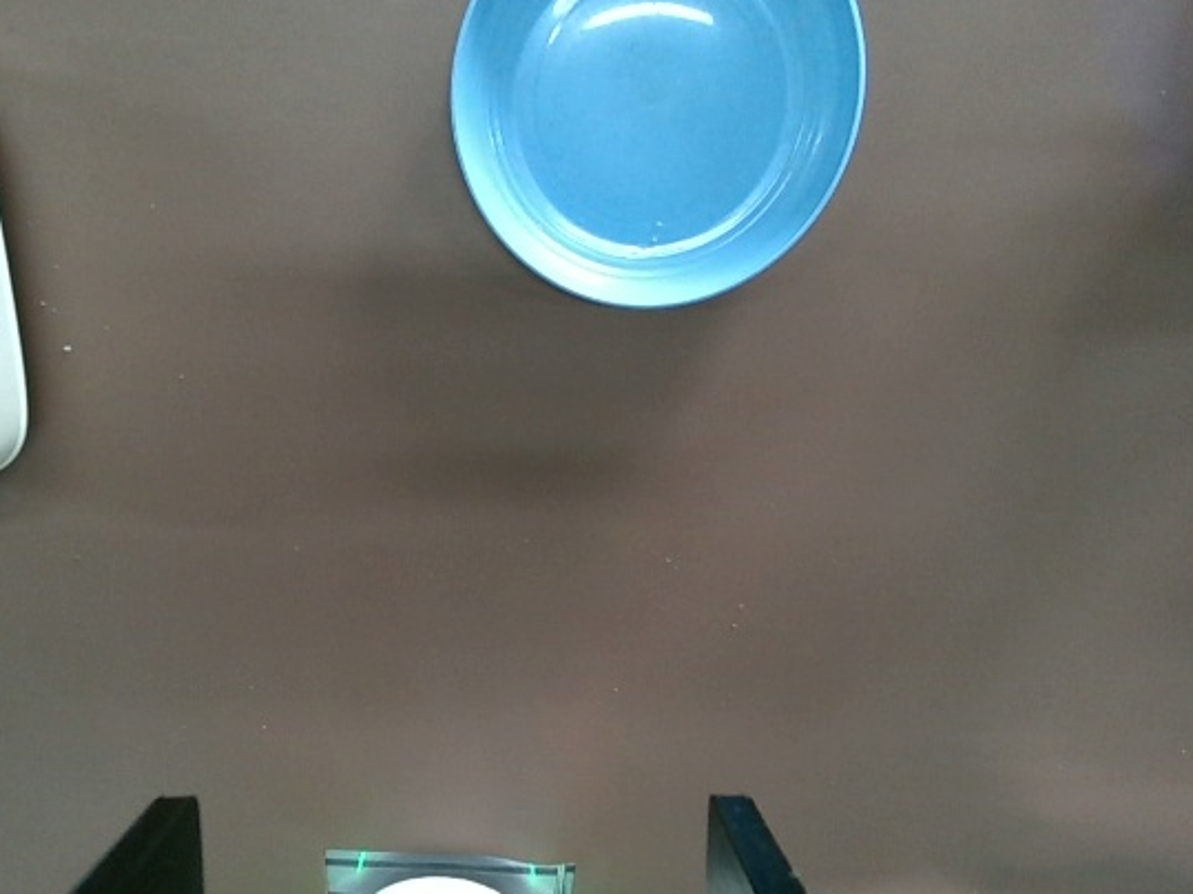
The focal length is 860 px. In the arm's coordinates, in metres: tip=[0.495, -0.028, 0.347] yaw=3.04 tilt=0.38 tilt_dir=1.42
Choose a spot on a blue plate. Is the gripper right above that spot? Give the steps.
Blue plate: pixel (660, 102)
Where the gripper would land: (503, 312)
Gap right in the picture ≈ 0.082 m
Gap up in the picture ≈ 0.107 m
Picture right, in the arm's axes = (cos(yaw), sin(yaw)) = (cos(3.04), sin(3.04)) = (-0.995, 0.101)
Picture up, in the arm's axes = (-sin(yaw), cos(yaw)) = (-0.101, -0.995)
Move = gap right × picture right + gap up × picture up = 0.082 × (-0.995, 0.101) + 0.107 × (-0.101, -0.995) = (-0.092, -0.098) m
New position = tip + move = (0.495, -0.028) + (-0.092, -0.098) = (0.403, -0.126) m
Length of the move = √((-0.092)² + (-0.098)²) = 0.134 m
Lined up (within 0.02 m)? 0.134 ≥ 0.02, so no
